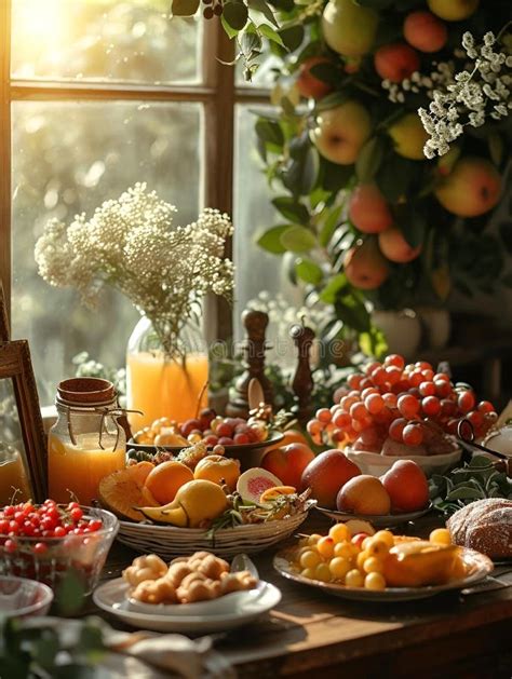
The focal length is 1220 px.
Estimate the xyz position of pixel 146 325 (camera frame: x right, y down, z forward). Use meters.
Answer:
(-0.20, -0.03, 2.23)

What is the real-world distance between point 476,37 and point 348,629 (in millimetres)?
1386

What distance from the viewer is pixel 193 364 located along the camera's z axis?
2.25 meters

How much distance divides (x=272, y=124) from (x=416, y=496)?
4.05 feet

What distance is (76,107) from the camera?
2512mm

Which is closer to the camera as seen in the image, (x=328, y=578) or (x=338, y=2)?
(x=328, y=578)

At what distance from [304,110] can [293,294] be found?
453 millimetres

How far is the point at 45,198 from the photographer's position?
2.47m

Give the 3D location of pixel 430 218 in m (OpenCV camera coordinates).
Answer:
(0.38, -0.27, 2.68)

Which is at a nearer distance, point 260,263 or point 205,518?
point 205,518

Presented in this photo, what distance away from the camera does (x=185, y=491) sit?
1679mm

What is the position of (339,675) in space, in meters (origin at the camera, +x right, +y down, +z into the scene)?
(0.10, 0.40, 1.45)

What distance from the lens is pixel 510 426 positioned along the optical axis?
6.91 ft

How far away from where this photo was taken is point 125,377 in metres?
2.49

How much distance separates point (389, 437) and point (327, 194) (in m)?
0.90

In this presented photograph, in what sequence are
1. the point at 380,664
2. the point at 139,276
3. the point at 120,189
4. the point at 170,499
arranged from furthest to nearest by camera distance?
1. the point at 120,189
2. the point at 139,276
3. the point at 170,499
4. the point at 380,664

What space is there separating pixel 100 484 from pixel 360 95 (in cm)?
121

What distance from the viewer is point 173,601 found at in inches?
57.2

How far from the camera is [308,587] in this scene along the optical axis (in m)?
1.62

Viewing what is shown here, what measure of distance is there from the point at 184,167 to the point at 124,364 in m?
0.46

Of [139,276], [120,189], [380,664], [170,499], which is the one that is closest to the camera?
[380,664]

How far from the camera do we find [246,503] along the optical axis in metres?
1.74
